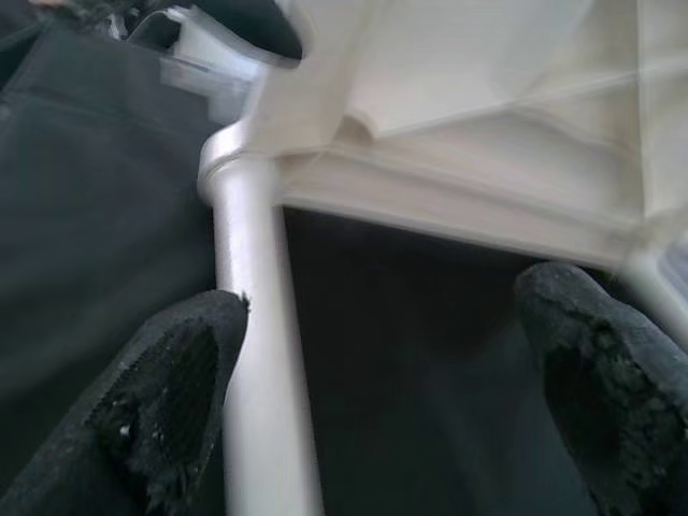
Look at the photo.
### how much further back is the surface at x=439, y=58 compared to the surface at x=319, y=15
(Unit: m)
Just about 0.038 m.

### how much further back is the surface at x=617, y=167 compared to the surface at x=602, y=439
(Unit: m)
Just about 0.318 m.

### how much further back is the surface at x=471, y=80 compared to the surface at x=628, y=343
(Unit: m)
Just about 0.207 m.

### In the actual world, the surface at x=319, y=15 is how far from the surface at x=628, y=343? (Unit: m)
Close to 0.208 m.

### What is the depth value of the surface at x=553, y=338? (Unit: m)
I'd say 0.081 m.

### How far would I have to move to get from the surface at x=602, y=439 to the surface at x=439, y=58 in a straight line? (Unit: m)
roughly 0.234 m

### Please determine how far apart the surface at x=471, y=80 and the surface at x=617, y=167 are. (Unit: m)
Somewhere around 0.202 m.

